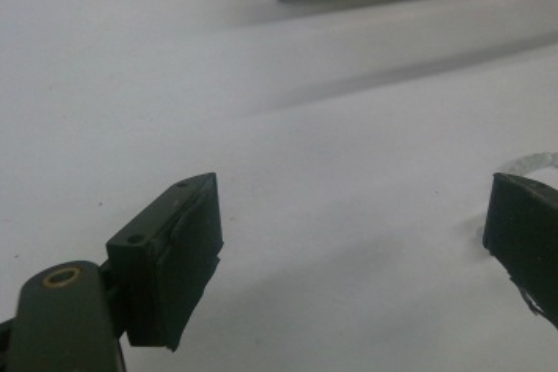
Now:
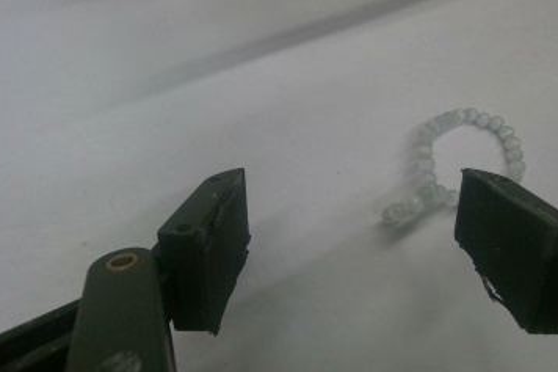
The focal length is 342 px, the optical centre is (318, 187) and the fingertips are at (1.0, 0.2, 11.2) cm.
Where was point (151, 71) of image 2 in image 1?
[281, 89]
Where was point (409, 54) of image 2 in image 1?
[502, 100]
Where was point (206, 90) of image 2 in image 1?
[326, 110]
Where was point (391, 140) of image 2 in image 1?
[483, 171]
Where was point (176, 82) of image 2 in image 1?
[302, 101]
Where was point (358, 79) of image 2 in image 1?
[455, 116]
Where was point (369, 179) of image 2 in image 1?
[463, 202]
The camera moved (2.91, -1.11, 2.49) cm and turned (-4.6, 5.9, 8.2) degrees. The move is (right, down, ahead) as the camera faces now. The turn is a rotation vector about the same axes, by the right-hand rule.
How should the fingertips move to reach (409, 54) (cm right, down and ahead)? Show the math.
Match in image 1: (502, 100)
Lens distortion: small
With the camera's turn undone = (502, 100) rotated by (4.6, -5.9, -8.2) degrees = (447, 52)
Disparity in x = 447 - 409 = 38 px
Pixels from centre = 447 - 318 = 129 px
Depth = (focal length * move right - pixels from centre * move ahead) / disparity = (342 * 2.91 - 129 * 2.49) / 38 = (995.22 - 321.21) / 38 = 674.01 / 38 = 17.7 cm
Right of the camera = (x - centre x) * depth / focal length = (409 - 318) * 17.7 / 342 = 4.7 cm
Down from the camera = (y - centre y) * depth / focal length = (54 - 187) * 17.7 / 342 = -6.9 cm
Offset = (right, down, depth) - fingertips = (4.7, -6.9, 17.7) - (1.0, 0.2, 11.2) = (3.7, -7.1, 6.5) cm
Would the fingertips close on that exact spot? no
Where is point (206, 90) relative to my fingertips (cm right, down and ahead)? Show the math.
Match in image 1: (326, 110)
Lens distortion: small
With the camera's turn undone = (326, 110) rotated by (4.6, -5.9, -8.2) degrees = (277, 82)
Disparity in x = 277 - 206 = 71 px
Pixels from centre = 277 - 318 = -41 px
Depth = (focal length * move right - pixels from centre * move ahead) / disparity = (342 * 2.91 - (-41) * 2.49) / 71 = (995.22 - (-102.09)) / 71 = 1097.31 / 71 = 15.5 cm
Right of the camera = (x - centre x) * depth / focal length = (206 - 318) * 15.5 / 342 = -5.1 cm
Down from the camera = (y - centre y) * depth / focal length = (90 - 187) * 15.5 / 342 = -4.4 cm
Offset = (right, down, depth) - fingertips = (-5.1, -4.4, 15.5) - (1.0, 0.2, 11.2) = (-6.1, -4.6, 4.3) cm
Would the fingertips close on that exact spot? no
